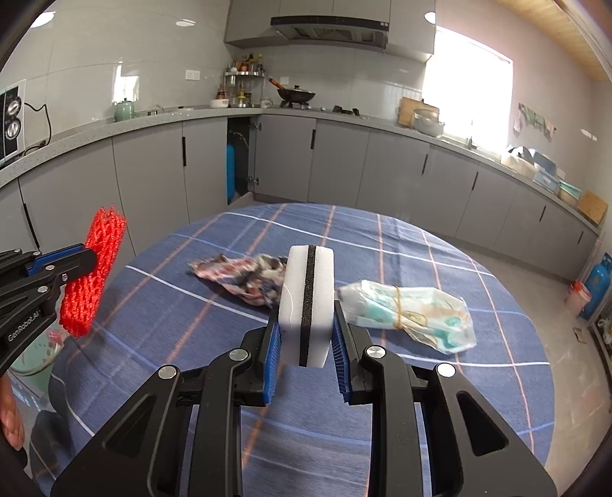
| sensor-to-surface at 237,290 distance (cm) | 24.2 |
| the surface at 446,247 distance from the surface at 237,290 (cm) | 36.7 |
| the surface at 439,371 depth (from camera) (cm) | 6.1 |
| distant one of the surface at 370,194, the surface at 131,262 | surface at 370,194 |
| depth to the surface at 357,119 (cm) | 141.2 |
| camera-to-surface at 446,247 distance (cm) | 38.1 |
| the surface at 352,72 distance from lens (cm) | 165.2 |
